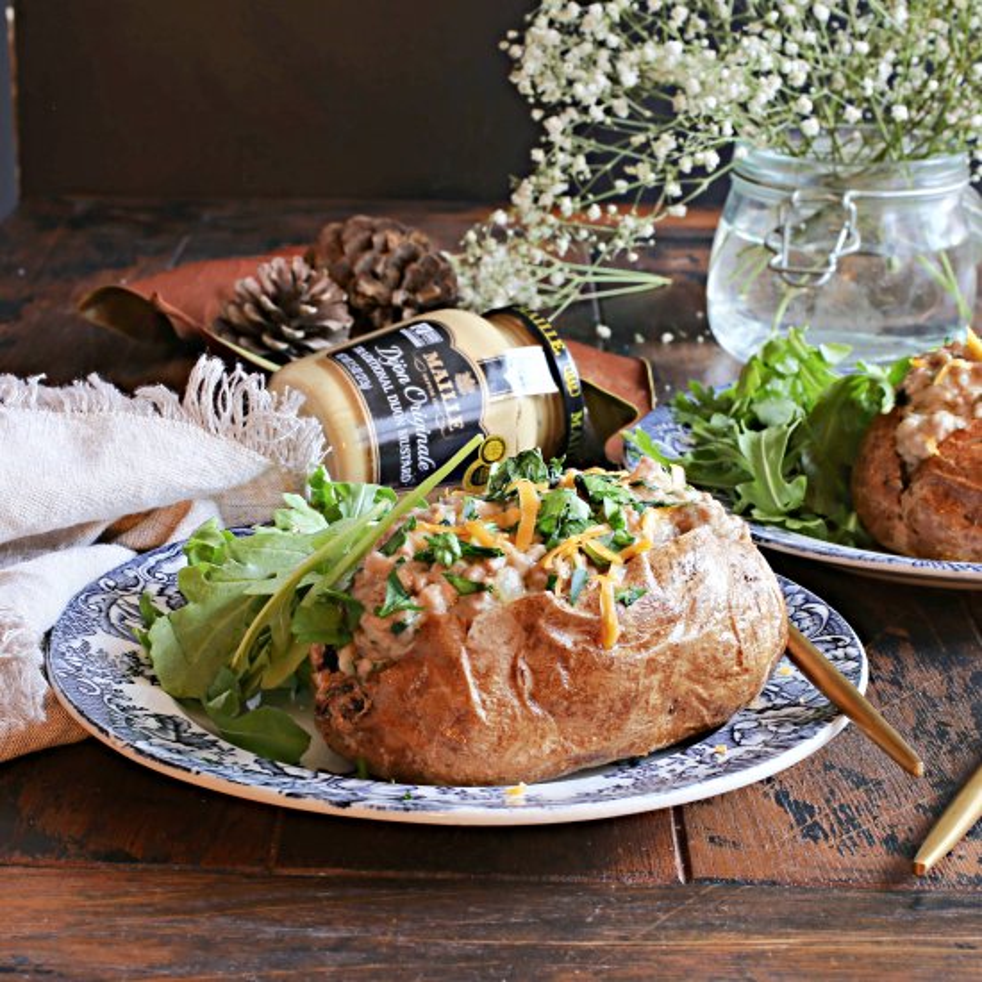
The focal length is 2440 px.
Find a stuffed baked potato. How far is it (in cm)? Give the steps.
Pixel: (550, 629)
Edges: (318, 690), (768, 568)
Size in the image = sqrt((768 - 318)^2 + (690 - 568)^2) = 466 px
Actual size: about 12.0 cm
Depth = focal length * actual size / size in the image = 2440 * 12.0 / 466 = 62.8 cm
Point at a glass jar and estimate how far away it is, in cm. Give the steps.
Pixel: (441, 393)
Edges: (274, 390), (577, 379)
Size in the image = sqrt((577 - 274)^2 + (390 - 379)^2) = 303 px
Actual size: about 10.3 cm
Depth = focal length * actual size / size in the image = 2440 * 10.3 / 303 = 82.9 cm
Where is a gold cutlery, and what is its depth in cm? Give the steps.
Pixel: (850, 700)
Edges: (788, 625), (922, 773)
Size in the image = sqrt((922 - 788)^2 + (773 - 625)^2) = 200 px
Actual size: about 5.3 cm
Depth = focal length * actual size / size in the image = 2440 * 5.3 / 200 = 64.7 cm
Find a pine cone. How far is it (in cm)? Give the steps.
Pixel: (384, 268)
Edges: (316, 241), (456, 300)
Size in the image = sqrt((456 - 316)^2 + (300 - 241)^2) = 152 px
Actual size: about 6.3 cm
Depth = focal length * actual size / size in the image = 2440 * 6.3 / 152 = 101.1 cm
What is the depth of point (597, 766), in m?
0.638
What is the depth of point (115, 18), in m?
1.396
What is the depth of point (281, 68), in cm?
140.4
